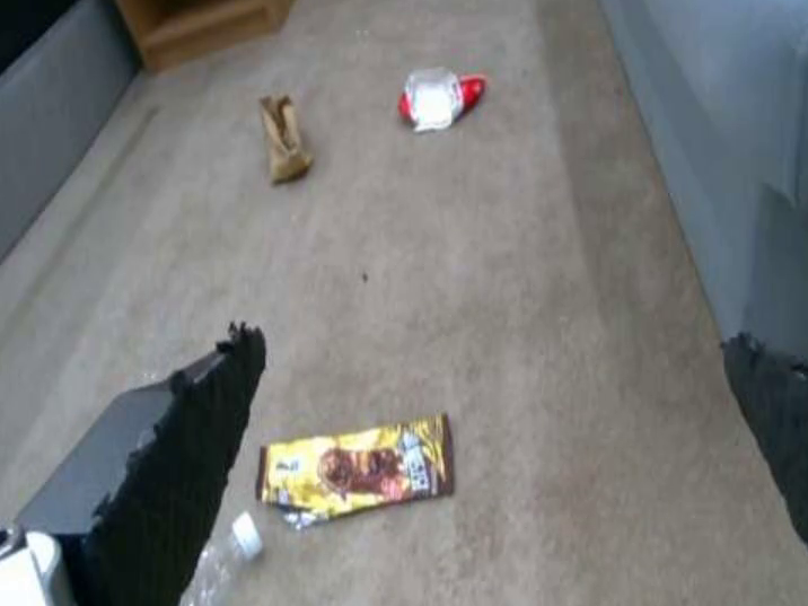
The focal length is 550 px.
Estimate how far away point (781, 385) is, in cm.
10.4
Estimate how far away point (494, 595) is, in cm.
47.5
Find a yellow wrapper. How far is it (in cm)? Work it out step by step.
Location: (354, 470)
Edge pixels: (256, 489), (452, 455)
Size in the image = sqrt((452 - 256)^2 + (489 - 455)^2) = 199 px
Physical size ≈ 21.0 cm
Distance = focal length * physical size / size in the image = 550 * 21.0 / 199 = 58.0 cm
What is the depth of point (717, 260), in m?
0.53
